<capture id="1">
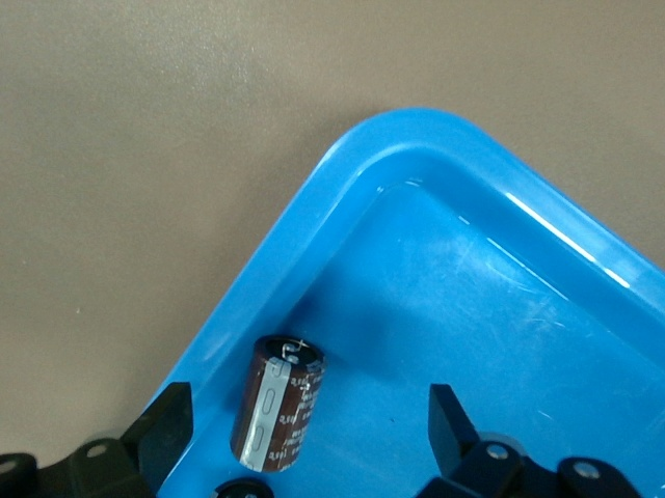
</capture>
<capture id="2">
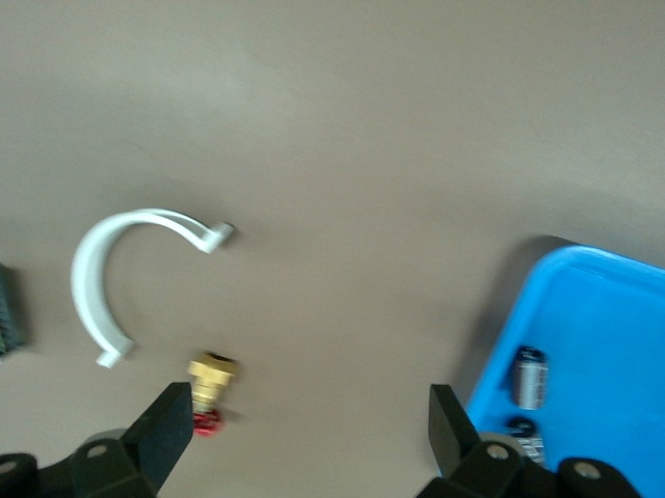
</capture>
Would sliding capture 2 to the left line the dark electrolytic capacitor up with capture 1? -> yes
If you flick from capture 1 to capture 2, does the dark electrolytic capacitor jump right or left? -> right
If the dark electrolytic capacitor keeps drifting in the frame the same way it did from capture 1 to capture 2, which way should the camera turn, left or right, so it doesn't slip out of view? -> right
